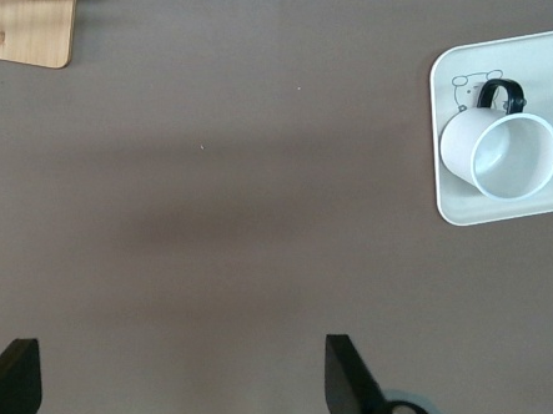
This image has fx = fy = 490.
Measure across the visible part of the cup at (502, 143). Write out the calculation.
True span ≈ 11.3 cm
Endpoints: (465, 109), (545, 184)
Span in pixels = sqrt((545 - 465)^2 + (184 - 109)^2) = 110 px
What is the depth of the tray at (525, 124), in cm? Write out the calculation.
True span ≈ 21.8 cm
Endpoints: (512, 39), (539, 212)
Span in pixels = sqrt((539 - 512)^2 + (212 - 39)^2) = 175 px
Distance from the camera = focal length * true span / span in pixels = 490 * 21.8 / 175 = 61.0 cm
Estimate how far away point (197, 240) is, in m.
0.60
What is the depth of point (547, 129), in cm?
48.9
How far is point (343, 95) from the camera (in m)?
0.56
